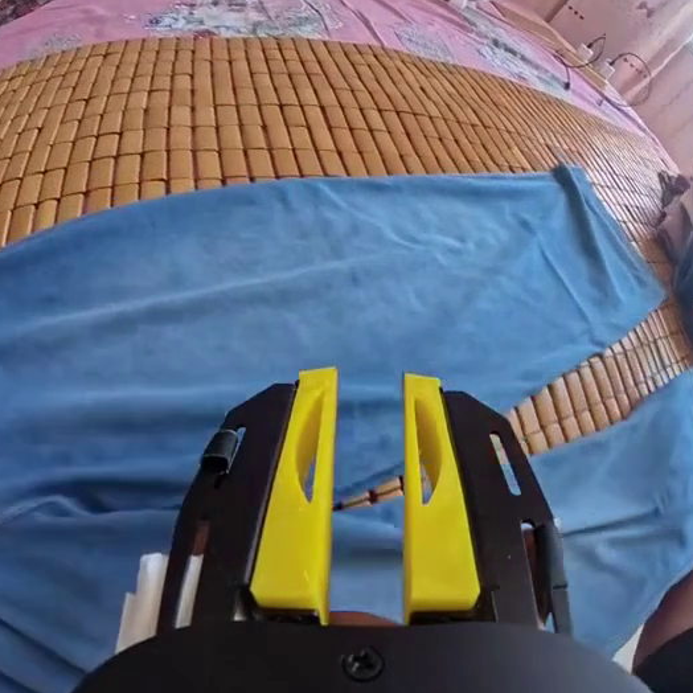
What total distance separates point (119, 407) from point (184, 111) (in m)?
0.29

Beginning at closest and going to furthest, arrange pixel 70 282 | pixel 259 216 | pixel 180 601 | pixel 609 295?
1. pixel 180 601
2. pixel 70 282
3. pixel 259 216
4. pixel 609 295

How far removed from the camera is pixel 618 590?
0.778 ft

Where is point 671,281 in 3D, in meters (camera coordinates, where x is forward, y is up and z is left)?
(0.468, 0.120, -0.536)

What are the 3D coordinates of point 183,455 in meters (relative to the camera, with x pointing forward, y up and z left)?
(0.203, -0.062, 0.097)

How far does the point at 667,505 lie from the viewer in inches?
11.23

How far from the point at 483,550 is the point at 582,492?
0.921ft

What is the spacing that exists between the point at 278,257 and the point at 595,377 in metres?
0.33

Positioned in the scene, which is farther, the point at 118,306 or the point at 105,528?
the point at 118,306

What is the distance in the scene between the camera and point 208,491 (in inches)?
3.09

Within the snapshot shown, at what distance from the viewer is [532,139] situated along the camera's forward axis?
48.6 centimetres

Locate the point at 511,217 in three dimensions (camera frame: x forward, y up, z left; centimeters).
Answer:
(38.3, 14.9, -18.4)

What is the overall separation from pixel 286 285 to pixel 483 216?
0.763ft

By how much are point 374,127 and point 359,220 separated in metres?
0.15

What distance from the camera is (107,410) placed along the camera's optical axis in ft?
0.64

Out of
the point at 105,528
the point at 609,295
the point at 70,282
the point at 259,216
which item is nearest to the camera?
the point at 105,528

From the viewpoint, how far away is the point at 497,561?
61mm

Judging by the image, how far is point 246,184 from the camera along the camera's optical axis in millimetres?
289

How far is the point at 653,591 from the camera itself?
24.2cm

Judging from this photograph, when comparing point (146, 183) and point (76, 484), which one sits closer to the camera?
point (76, 484)

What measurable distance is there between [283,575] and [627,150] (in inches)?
41.01

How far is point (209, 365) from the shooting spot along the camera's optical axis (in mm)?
226

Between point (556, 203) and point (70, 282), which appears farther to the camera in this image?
point (556, 203)
